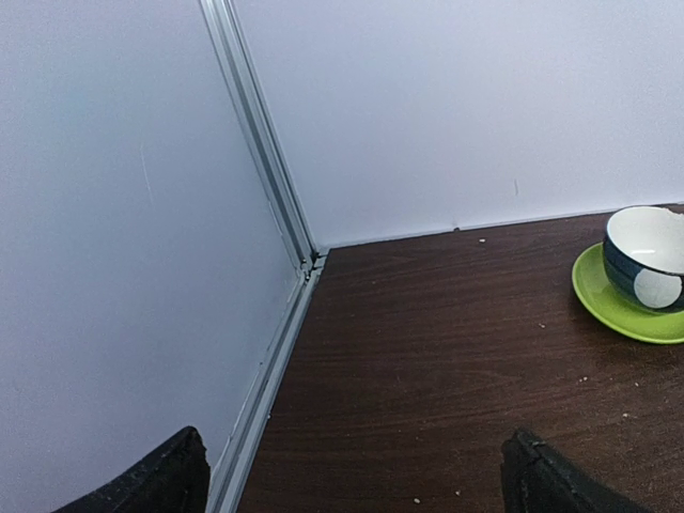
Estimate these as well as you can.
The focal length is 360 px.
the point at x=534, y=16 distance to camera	12 inches
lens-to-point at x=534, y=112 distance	15 inches
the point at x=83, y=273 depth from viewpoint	7 inches
